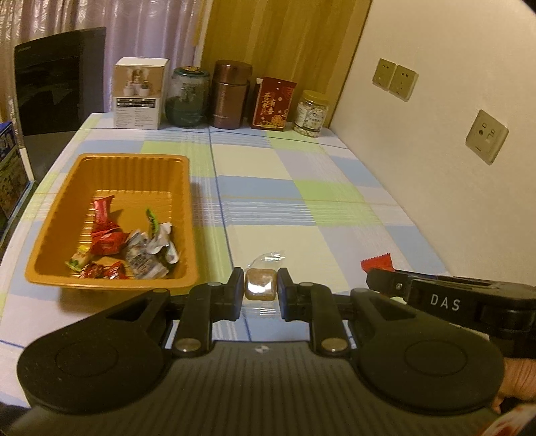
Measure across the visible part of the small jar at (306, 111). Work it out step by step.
Real size ≈ 9.8 cm
Edge pixels: (296, 108), (325, 118)
Size in pixels = √((325 - 296)² + (118 - 108)²) = 31 px
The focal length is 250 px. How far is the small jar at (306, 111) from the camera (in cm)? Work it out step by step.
Depth = focal length × real size / size in pixels = 250 × 9.8 / 31 = 79.0 cm
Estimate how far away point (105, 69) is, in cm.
112.3
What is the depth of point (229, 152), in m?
0.608
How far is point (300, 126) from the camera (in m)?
0.782
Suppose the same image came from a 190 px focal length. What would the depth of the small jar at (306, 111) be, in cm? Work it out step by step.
Depth = focal length × real size / size in pixels = 190 × 9.8 / 31 = 60.1 cm
